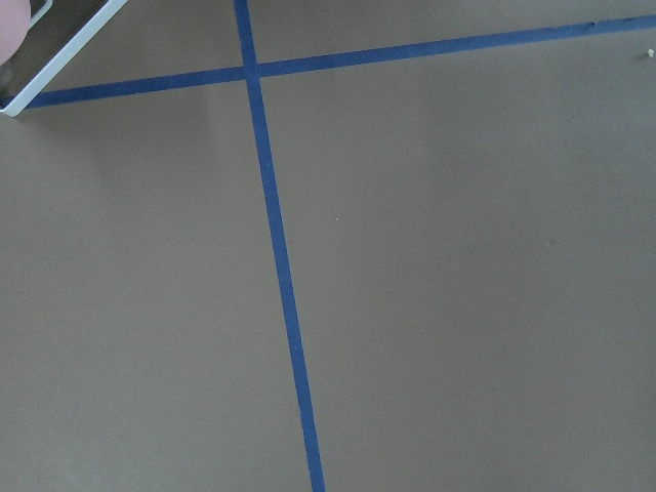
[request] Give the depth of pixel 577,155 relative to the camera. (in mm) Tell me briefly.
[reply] It's roughly 370 mm from the lens.
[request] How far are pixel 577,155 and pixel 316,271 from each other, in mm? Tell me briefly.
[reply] ~222 mm
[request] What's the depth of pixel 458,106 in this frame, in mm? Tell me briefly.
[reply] It's 361 mm away.
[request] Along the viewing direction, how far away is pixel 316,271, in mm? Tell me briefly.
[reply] Its depth is about 357 mm.
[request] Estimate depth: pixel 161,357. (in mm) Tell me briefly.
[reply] Depth: 350 mm.
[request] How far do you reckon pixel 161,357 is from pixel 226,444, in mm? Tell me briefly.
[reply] I get 81 mm.
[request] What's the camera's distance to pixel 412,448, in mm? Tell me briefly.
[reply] Somewhere near 368 mm.
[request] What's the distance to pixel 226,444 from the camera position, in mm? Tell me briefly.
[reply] Somewhere near 356 mm.
